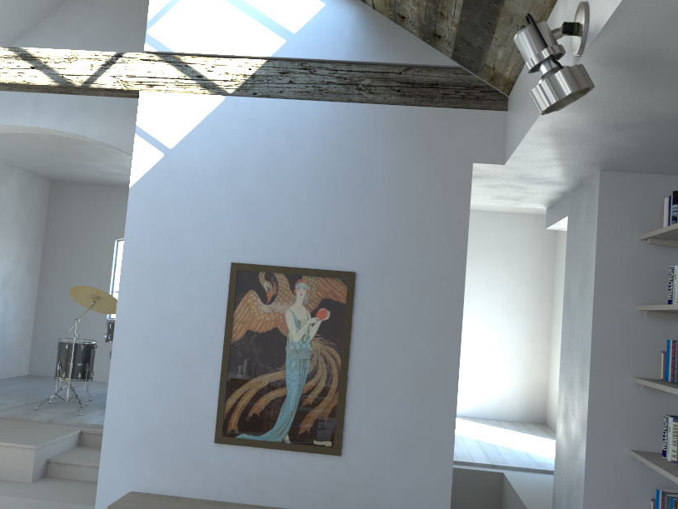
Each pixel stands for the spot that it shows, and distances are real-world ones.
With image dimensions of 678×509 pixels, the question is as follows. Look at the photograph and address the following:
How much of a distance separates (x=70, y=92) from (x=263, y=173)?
4.62 ft

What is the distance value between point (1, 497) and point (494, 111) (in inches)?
190

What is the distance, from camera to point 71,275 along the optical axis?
11082mm

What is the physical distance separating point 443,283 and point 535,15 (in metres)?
1.61

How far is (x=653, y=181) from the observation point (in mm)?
4201

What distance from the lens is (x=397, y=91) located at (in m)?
4.38

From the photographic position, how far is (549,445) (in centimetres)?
856

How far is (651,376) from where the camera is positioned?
4117 millimetres

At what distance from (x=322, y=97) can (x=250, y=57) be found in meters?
0.52

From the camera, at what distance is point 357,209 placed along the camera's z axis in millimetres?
4323

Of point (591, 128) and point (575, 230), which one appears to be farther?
point (575, 230)

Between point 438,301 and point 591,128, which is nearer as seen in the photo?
point 591,128

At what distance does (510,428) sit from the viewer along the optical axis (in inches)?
380

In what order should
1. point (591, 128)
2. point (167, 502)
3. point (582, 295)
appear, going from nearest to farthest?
point (591, 128) → point (167, 502) → point (582, 295)

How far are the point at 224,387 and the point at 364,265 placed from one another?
42.5 inches

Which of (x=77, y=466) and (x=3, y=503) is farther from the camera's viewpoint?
(x=77, y=466)

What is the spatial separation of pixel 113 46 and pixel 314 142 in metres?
2.45

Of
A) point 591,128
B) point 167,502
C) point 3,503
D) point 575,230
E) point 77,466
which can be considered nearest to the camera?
point 591,128

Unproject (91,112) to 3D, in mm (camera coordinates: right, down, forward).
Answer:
(-1973, -1134, 5838)

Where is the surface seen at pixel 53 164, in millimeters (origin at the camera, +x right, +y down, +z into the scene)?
(-3764, -1187, 9679)

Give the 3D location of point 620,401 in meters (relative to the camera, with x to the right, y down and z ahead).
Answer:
(1.55, 0.81, 4.12)

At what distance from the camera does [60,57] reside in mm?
4561

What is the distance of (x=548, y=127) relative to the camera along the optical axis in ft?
11.1
